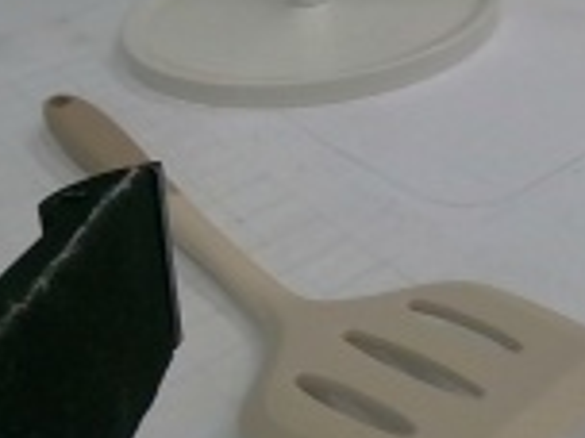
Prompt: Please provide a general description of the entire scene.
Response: A beige slotted spatula lies on a white surface marked with faint lines, with its handle extending towards the upper left. A pale, rounded object is partly visible at the top of the view. A dark gripper jaw enters from the lower left and overlaps part of the spatula's handle.

Prompt: Tell me whether the spot at (209,217) is closer to the camera than the spot at (67,163).
Response: Yes.

Prompt: Can you tell me whether the spot at (559,132) or the blade seen at (429,397) is closer to the camera?
Response: The closer one is the blade seen at (429,397).

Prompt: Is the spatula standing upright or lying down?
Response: Lying down

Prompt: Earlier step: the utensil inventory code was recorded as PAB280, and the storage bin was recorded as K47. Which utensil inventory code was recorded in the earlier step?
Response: PAB280

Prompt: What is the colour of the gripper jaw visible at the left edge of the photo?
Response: Black, or a very dark green

Prompt: Looking at this photo, what's the depth of the spot at (536,340)?
Response: Around 19.2 cm.

